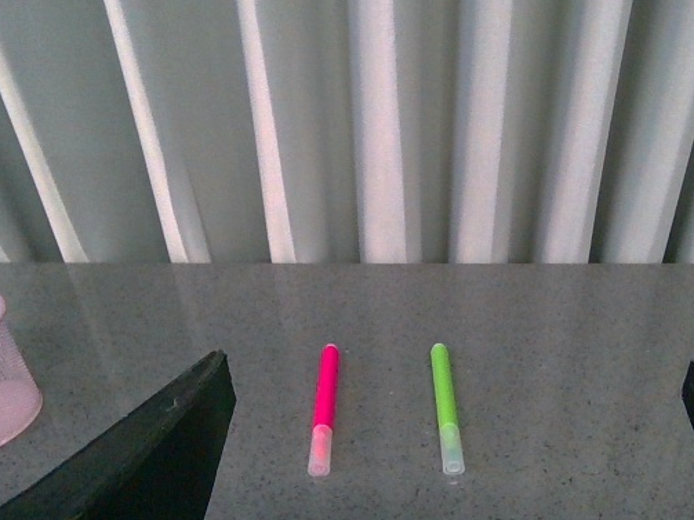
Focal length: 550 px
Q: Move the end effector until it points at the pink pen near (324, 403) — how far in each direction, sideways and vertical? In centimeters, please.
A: left 7.4 centimetres and down 26.4 centimetres
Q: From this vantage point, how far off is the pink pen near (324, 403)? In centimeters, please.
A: ~44.7 centimetres
